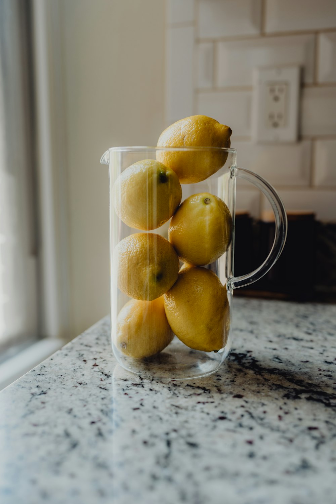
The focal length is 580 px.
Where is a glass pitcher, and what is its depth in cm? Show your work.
Location: (189, 274)
Edge pixels: (165, 378), (189, 149)
Size in pixels = sqrt((189 - 165)^2 + (378 - 149)^2) = 230 px
Actual size: about 21.2 cm
Distance = focal length * actual size / size in pixels = 580 * 21.2 / 230 = 53.5 cm
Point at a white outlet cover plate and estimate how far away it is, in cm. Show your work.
Location: (265, 103)
Edge pixels: (273, 142), (278, 66)
Size in pixels = sqrt((278 - 273)^2 + (142 - 66)^2) = 76 px
Actual size: about 11.4 cm
Distance = focal length * actual size / size in pixels = 580 * 11.4 / 76 = 87.0 cm
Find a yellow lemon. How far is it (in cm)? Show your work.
Location: (198, 310)
Edge pixels: (188, 268), (208, 351)
Size in pixels = sqrt((208 - 188)^2 + (351 - 268)^2) = 85 px
Actual size: about 7.7 cm
Distance = focal length * actual size / size in pixels = 580 * 7.7 / 85 = 52.5 cm
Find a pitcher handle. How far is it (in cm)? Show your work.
Location: (278, 222)
Edge pixels: (256, 281), (264, 178)
Size in pixels = sqrt((264 - 256)^2 + (281 - 178)^2) = 103 px
Actual size: about 9.6 cm
Distance = focal length * actual size / size in pixels = 580 * 9.6 / 103 = 54.1 cm
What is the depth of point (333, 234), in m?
0.856
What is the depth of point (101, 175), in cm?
101.0
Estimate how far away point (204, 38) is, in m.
0.898
